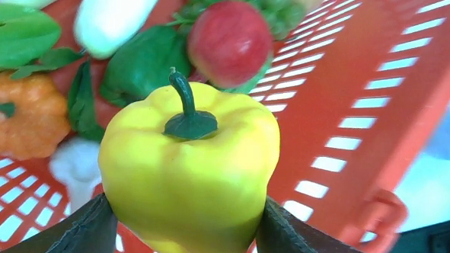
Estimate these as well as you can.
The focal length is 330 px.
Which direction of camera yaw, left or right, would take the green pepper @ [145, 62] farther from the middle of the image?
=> right
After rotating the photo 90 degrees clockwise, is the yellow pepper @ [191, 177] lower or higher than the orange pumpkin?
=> lower
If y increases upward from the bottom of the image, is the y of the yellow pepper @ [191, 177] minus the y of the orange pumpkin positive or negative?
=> negative
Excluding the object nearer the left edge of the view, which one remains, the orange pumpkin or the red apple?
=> the red apple
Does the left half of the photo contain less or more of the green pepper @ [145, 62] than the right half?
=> more
